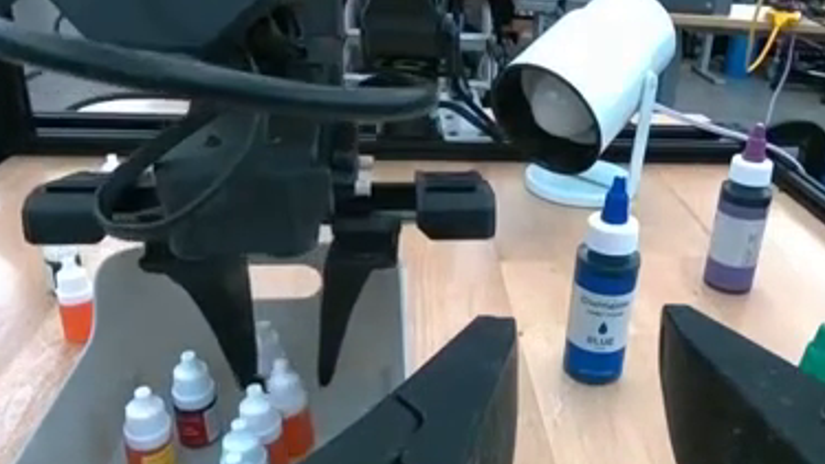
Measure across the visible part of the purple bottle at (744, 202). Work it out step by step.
Physical span ≈ 11.3 cm
Edges: (724, 291), (762, 124)
Apparent span = √((762 − 724)² + (291 − 124)²) = 171 px
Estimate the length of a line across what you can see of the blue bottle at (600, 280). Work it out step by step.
Physical span ≈ 3.1 cm
Edges: (574, 277), (635, 285)
Apparent span = √((635 − 574)² + (285 − 277)²) = 62 px
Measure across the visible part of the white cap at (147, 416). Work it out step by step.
Physical span ≈ 2.5 cm
Edges: (147, 388), (147, 449)
Apparent span = 449 − 388 = 61 px
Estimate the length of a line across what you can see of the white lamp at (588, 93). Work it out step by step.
Physical span ≈ 11.9 cm
Edges: (504, 71), (649, 109)
Apparent span = √((649 − 504)² + (109 − 71)²) = 150 px
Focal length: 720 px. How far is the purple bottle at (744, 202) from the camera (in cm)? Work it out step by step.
Distance from the camera = focal length × physical span / apparent span = 720 × 11.3 / 171 = 47.6 cm
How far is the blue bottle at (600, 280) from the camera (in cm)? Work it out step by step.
Distance from the camera = focal length × physical span / apparent span = 720 × 3.1 / 62 = 36.0 cm
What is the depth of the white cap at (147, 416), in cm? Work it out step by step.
Distance from the camera = focal length × physical span / apparent span = 720 × 2.5 / 61 = 29.5 cm
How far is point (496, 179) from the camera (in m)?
0.637
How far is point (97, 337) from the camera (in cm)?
30.8
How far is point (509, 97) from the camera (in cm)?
57.8
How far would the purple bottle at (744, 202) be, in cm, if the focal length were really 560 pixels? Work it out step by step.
Distance from the camera = focal length × physical span / apparent span = 560 × 11.3 / 171 = 37.0 cm
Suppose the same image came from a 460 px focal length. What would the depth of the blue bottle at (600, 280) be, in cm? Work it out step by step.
Distance from the camera = focal length × physical span / apparent span = 460 × 3.1 / 62 = 23.0 cm
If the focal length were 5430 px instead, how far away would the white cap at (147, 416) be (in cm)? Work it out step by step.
Distance from the camera = focal length × physical span / apparent span = 5430 × 2.5 / 61 = 222.5 cm
